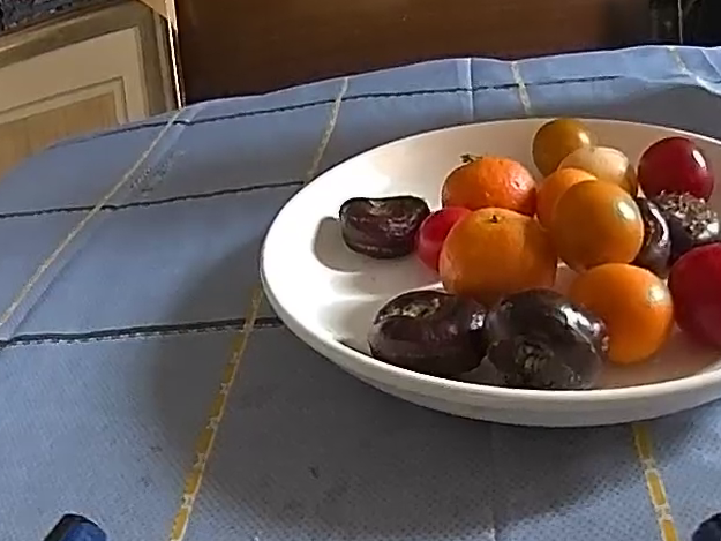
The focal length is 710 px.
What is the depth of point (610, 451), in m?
0.23
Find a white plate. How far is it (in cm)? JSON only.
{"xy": [327, 292], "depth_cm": 30.9}
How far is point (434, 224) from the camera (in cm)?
30.7
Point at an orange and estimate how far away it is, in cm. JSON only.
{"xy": [628, 298], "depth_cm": 23.4}
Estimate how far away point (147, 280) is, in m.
0.37
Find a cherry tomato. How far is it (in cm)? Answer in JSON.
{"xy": [718, 282], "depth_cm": 23.2}
